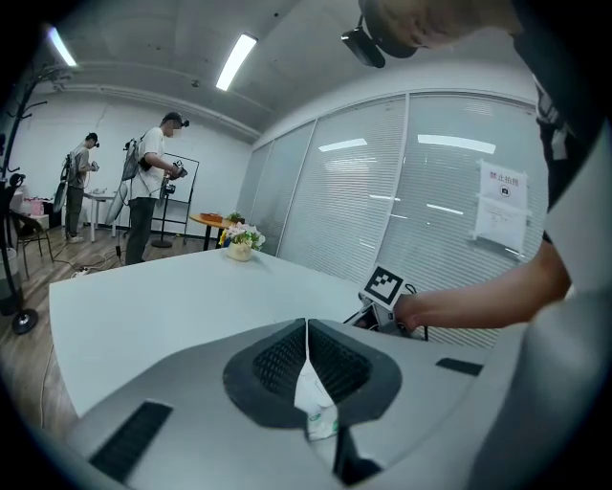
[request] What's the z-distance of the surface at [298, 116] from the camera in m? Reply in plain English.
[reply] In this image, the depth of the surface at [298, 116] is roughly 1.93 meters.
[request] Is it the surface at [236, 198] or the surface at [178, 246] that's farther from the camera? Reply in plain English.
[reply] Comparing the surface at [178, 246] and the surface at [236, 198], the more distant object is the surface at [236, 198].
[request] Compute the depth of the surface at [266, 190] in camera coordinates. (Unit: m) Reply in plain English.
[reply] From the viewpoint of this photo, the surface at [266, 190] is 2.36 meters away.
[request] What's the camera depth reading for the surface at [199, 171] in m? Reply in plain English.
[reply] Looking through the camera, the surface at [199, 171] is about 2.75 meters away.
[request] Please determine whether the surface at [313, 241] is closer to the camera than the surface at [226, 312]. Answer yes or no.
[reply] No
